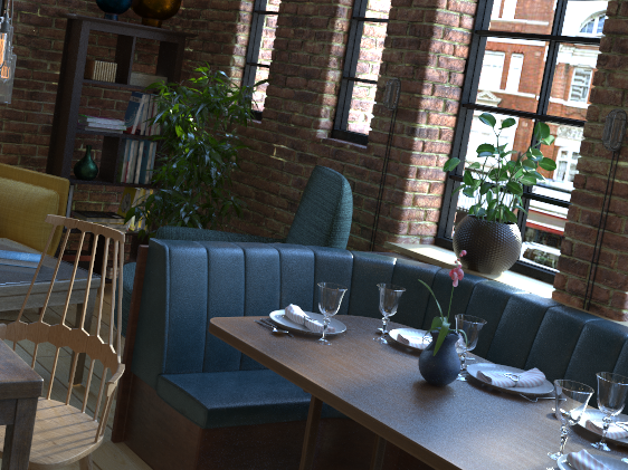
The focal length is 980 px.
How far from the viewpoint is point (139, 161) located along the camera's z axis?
19.6 ft

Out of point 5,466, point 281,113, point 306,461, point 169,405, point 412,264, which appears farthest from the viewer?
point 281,113

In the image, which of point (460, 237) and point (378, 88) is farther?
point (378, 88)

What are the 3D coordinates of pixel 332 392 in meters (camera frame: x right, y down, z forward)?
(0.05, 0.44, 2.81)

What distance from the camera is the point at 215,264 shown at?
376 centimetres

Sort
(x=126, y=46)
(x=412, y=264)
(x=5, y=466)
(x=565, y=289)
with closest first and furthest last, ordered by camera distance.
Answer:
(x=5, y=466) < (x=565, y=289) < (x=412, y=264) < (x=126, y=46)

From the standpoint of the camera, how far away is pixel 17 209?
17.3 feet

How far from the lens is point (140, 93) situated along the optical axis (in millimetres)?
5941

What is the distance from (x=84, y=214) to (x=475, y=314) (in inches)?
111

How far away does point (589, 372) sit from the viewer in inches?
139

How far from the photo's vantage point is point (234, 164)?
5.30 metres

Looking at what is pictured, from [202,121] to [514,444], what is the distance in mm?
2884

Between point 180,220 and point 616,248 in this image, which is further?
point 180,220

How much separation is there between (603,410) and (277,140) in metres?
2.98

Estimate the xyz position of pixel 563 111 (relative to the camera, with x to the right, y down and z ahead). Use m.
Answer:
(1.05, -0.53, 4.24)

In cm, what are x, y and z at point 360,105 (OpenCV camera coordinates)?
(23, -67, 506)

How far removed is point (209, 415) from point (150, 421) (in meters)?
0.42

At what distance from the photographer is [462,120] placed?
467 cm

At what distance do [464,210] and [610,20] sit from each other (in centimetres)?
124

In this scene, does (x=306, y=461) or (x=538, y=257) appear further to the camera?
(x=538, y=257)

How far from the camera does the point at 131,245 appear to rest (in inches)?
248

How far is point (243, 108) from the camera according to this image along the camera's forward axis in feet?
16.5

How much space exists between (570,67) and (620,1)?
0.54 m
